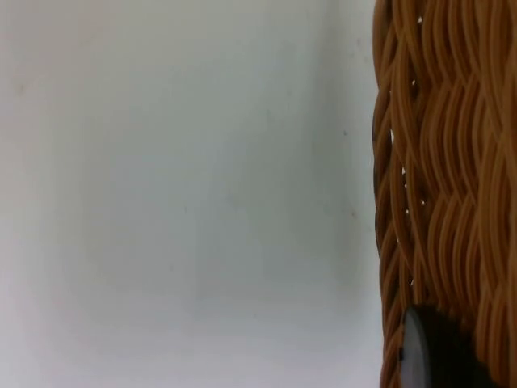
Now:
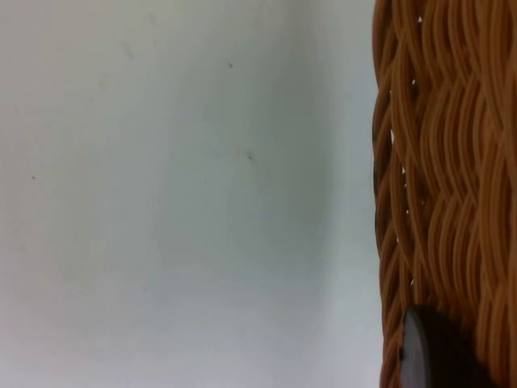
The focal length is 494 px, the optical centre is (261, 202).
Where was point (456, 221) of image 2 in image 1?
on the gripper
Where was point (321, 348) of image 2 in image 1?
out of view
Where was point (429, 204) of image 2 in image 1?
on the gripper
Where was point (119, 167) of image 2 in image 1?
[249, 213]
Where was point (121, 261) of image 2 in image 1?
[241, 293]
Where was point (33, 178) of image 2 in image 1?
[185, 213]
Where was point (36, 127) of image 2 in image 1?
[194, 173]
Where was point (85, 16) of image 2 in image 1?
[239, 90]
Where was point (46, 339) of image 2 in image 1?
[176, 351]
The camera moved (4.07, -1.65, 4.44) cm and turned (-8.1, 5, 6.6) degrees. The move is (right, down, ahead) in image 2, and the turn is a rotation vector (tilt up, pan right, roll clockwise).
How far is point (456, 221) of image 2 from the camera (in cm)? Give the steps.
In image 1: it moves with the camera, so can't triangulate
Estimated depth ≈ 9.7 cm
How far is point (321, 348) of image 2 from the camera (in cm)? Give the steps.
In image 1: out of view, so can't triangulate
Estimated depth ≈ 35.3 cm
